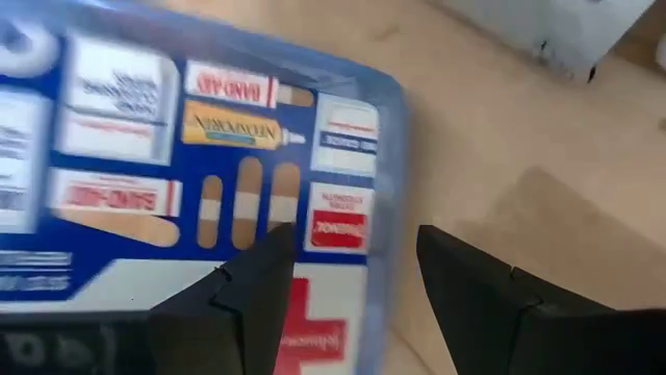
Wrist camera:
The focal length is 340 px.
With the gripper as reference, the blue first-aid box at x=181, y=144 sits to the left.
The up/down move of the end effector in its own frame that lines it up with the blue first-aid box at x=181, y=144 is 1.2 in up.
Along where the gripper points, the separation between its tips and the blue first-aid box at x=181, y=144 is 0.3 in.
